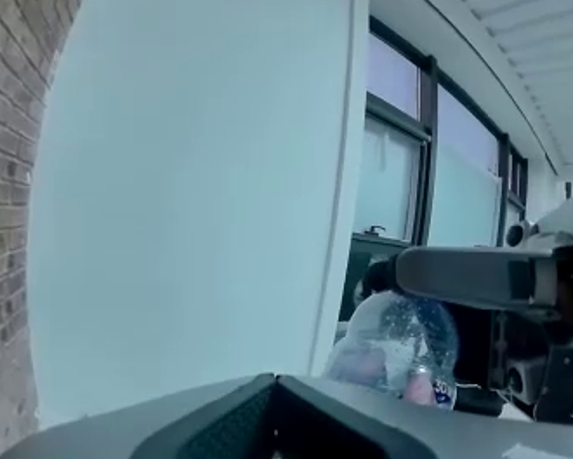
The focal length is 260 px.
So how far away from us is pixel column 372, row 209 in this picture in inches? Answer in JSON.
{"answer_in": 64.8}

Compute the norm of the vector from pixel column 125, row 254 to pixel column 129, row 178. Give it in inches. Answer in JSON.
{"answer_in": 9.3}

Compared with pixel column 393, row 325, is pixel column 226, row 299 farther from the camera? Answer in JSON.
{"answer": true}

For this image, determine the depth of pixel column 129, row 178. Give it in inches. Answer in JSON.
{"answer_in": 28.2}

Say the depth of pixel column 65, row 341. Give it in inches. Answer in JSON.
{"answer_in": 24.4}

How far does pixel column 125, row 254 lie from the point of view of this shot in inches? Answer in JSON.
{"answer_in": 28.3}

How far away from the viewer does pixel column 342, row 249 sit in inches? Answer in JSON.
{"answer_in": 42.5}

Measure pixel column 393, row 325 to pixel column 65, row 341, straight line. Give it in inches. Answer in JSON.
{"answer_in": 37.2}

